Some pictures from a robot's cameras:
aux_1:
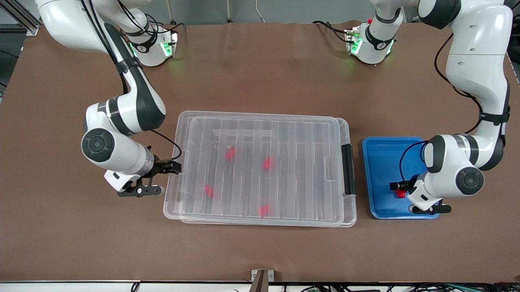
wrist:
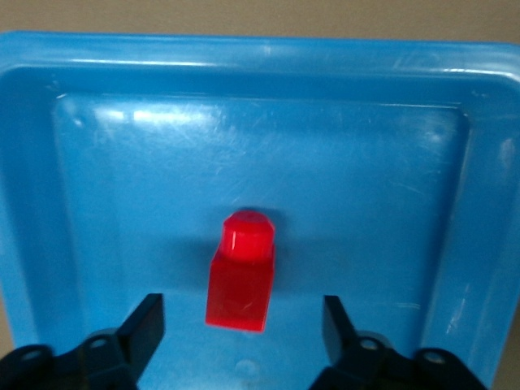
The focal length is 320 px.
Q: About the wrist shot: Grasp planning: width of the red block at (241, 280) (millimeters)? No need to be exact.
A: 31
